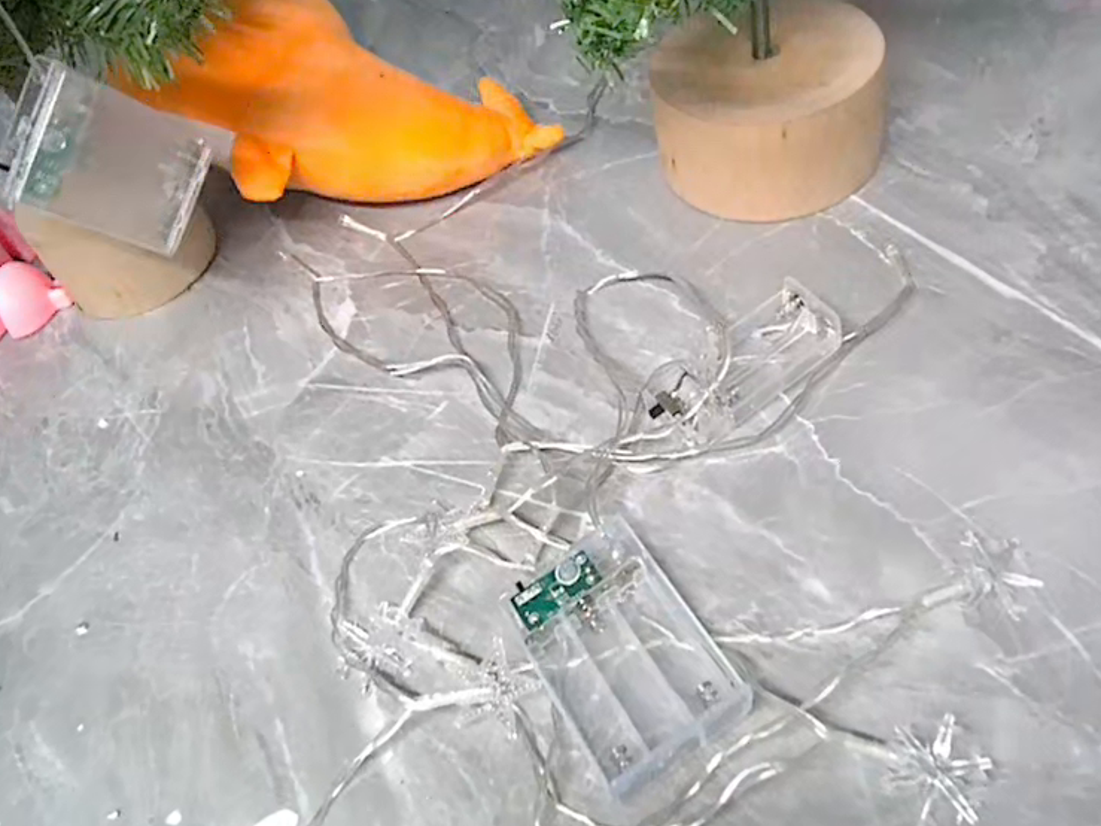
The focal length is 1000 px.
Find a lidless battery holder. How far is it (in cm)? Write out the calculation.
Location: (644, 680)
Edges: (555, 707), (689, 609)
Span in pixels = sqrt((689 - 555)^2 + (707 - 609)^2) = 166 px
Real span: about 5.4 cm
Depth = focal length * real span / span in pixels = 1000 * 5.4 / 166 = 32.5 cm
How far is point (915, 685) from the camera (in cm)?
31.0
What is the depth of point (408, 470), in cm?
40.1
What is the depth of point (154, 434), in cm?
43.7
